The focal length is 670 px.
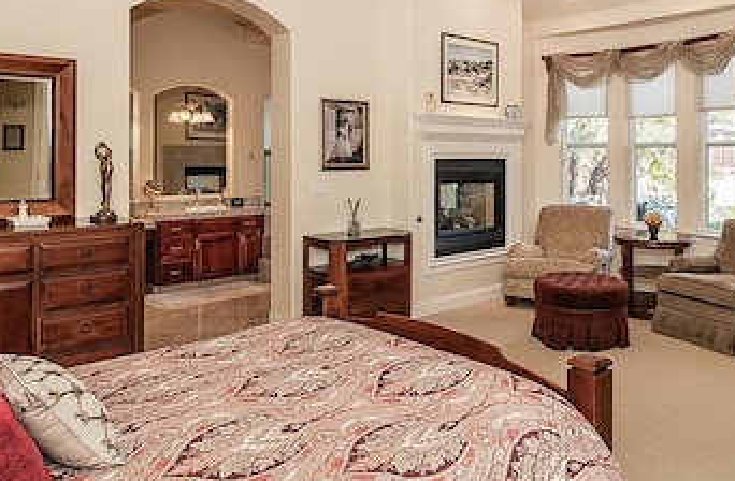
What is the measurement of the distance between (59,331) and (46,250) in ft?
1.49

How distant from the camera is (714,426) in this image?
3.40 m

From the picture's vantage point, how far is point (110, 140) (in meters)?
4.54

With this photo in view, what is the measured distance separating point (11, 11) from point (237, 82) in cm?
432

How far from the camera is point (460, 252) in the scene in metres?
6.25

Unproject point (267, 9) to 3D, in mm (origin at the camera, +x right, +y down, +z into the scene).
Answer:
(-749, -1769, 5078)

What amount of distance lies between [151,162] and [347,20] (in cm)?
356

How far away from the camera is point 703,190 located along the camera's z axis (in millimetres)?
5866

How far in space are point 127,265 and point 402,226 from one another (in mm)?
2402

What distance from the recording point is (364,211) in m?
5.82

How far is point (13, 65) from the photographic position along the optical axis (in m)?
4.09

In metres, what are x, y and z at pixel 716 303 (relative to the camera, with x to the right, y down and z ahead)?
(2.48, 0.45, 4.55)

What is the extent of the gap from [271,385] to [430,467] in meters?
0.76

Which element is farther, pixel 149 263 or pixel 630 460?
pixel 149 263

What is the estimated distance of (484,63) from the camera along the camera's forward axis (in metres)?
6.10

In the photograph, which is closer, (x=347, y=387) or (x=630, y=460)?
(x=347, y=387)

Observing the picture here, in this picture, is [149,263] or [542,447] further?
[149,263]

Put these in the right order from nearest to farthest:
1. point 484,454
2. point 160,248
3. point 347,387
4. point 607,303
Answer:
point 484,454 < point 347,387 < point 607,303 < point 160,248

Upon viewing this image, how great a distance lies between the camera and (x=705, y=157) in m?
5.84

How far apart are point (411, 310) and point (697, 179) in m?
2.91

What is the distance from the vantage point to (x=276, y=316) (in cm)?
572

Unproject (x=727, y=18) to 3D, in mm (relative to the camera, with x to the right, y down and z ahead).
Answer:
(3232, -1988, 5473)

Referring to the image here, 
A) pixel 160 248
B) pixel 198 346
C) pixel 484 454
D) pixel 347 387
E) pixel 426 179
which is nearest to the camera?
pixel 484 454
